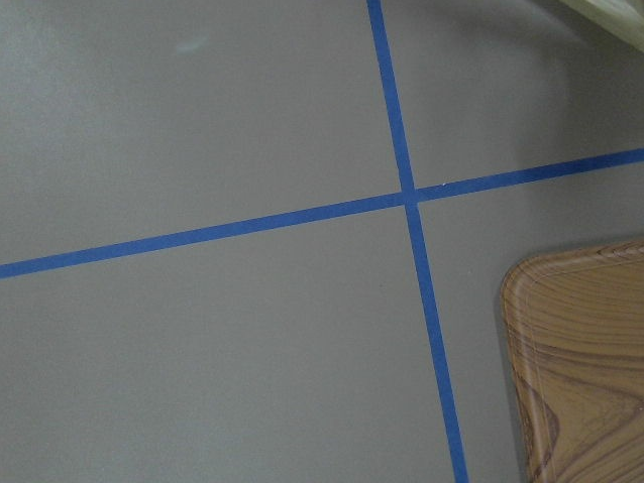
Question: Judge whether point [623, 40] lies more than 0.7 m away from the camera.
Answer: No

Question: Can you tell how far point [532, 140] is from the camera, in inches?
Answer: 13.8 in

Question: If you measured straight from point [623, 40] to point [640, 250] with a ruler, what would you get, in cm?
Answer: 15.9 cm

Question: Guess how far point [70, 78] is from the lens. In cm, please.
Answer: 35.4 cm

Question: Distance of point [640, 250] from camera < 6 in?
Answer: No

